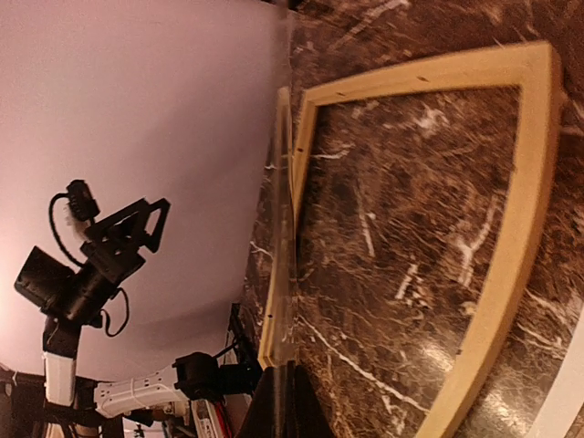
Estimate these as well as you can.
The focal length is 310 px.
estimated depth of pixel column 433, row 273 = 23.1 centimetres
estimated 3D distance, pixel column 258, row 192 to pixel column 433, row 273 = 48.8 centimetres
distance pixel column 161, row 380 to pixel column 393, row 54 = 61.3 centimetres
